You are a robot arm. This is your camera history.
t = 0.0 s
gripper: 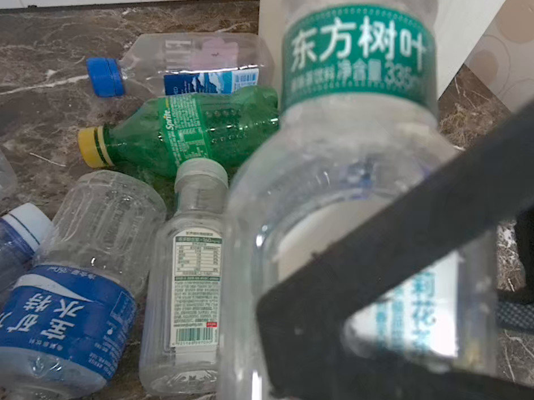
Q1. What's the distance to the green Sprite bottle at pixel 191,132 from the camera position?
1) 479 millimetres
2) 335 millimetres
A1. 2) 335 millimetres

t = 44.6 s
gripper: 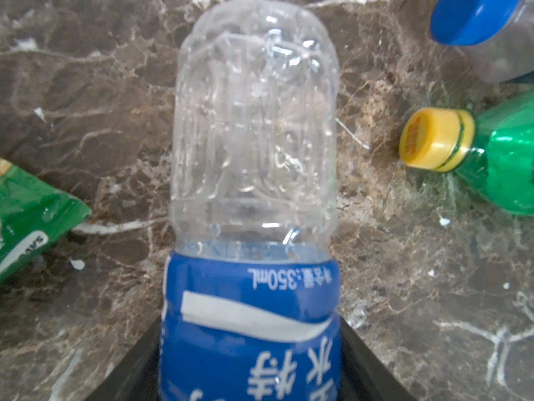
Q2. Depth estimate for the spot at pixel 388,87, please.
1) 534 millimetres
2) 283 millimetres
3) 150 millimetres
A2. 3) 150 millimetres

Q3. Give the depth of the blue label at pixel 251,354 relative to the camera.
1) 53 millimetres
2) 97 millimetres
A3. 1) 53 millimetres

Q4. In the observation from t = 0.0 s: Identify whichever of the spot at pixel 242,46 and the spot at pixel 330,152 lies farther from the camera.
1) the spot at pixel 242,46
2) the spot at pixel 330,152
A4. 1) the spot at pixel 242,46

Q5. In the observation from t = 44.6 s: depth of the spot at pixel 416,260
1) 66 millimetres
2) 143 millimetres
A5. 2) 143 millimetres

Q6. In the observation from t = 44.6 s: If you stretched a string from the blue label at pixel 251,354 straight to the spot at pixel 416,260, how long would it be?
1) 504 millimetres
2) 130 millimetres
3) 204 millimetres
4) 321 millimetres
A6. 2) 130 millimetres

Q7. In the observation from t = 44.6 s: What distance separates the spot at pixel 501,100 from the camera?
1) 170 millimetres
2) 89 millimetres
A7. 1) 170 millimetres

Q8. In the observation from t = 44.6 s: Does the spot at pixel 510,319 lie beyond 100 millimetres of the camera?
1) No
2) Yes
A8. 2) Yes

